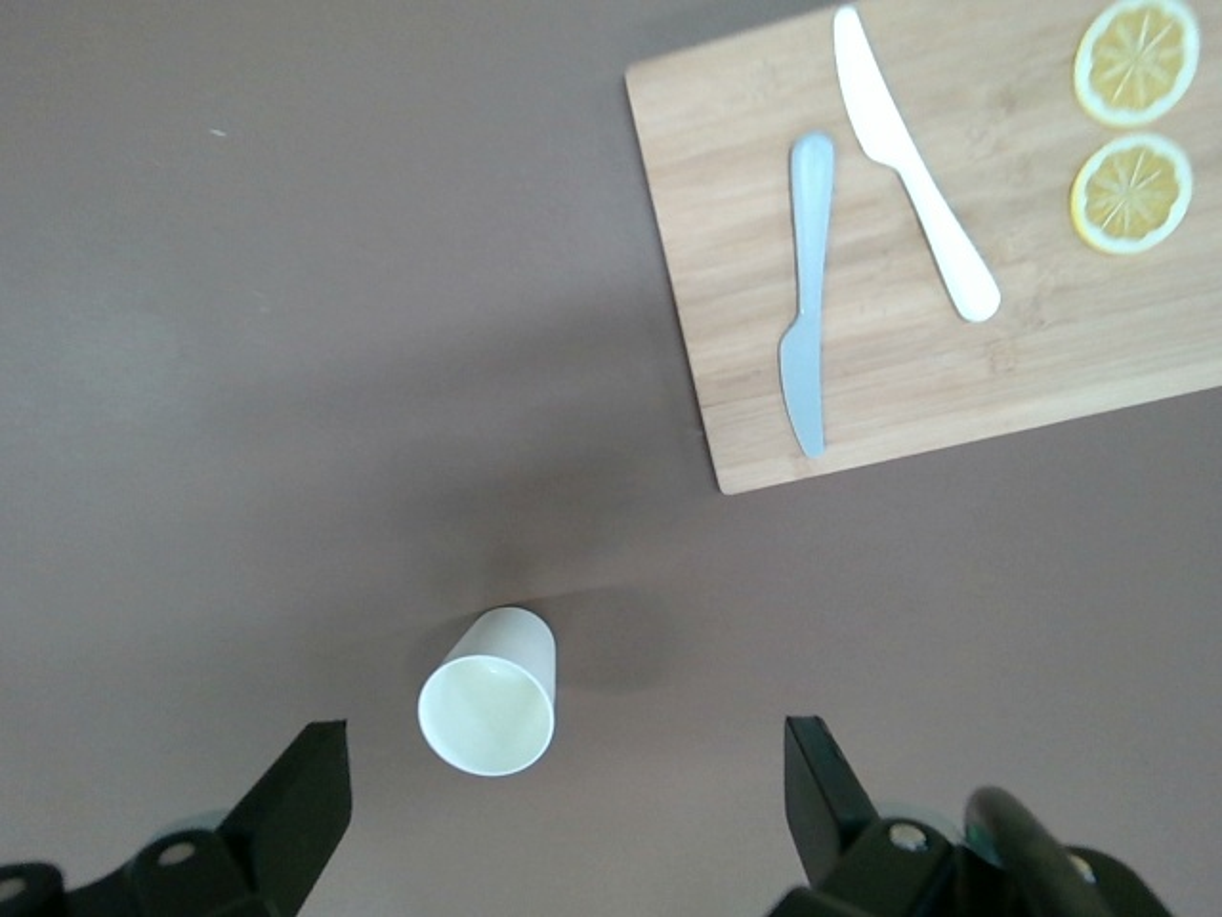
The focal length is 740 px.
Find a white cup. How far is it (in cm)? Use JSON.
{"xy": [485, 707], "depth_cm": 44.0}
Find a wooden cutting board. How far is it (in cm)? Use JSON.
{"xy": [1096, 333], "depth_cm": 40.6}
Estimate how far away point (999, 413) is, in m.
0.420
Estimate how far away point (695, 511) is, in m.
0.456
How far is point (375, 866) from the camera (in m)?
0.540
